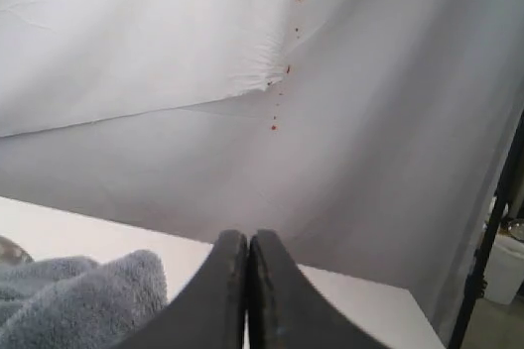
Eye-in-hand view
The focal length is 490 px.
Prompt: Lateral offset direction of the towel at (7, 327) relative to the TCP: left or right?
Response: left

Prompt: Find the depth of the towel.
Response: 29.5 cm

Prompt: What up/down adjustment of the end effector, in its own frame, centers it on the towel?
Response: down: 12.6 cm

